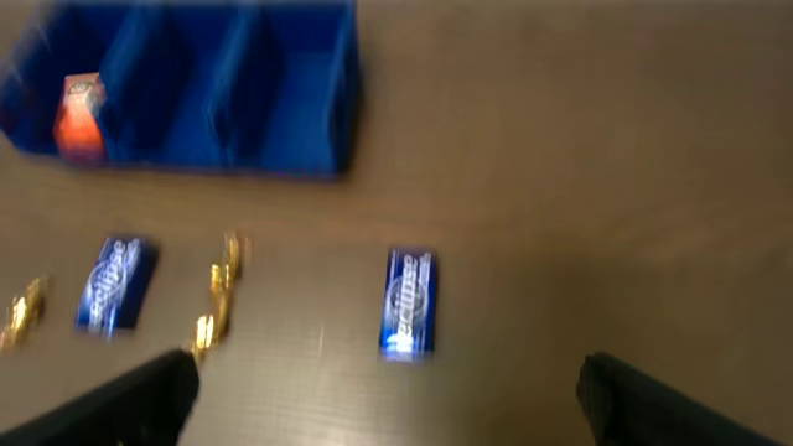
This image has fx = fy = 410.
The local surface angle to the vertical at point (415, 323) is 85 degrees.
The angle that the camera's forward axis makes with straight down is 25 degrees.
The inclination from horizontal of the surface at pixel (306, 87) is 2 degrees.
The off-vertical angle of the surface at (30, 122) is 9 degrees.
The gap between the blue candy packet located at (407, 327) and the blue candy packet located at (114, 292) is 0.200 metres.
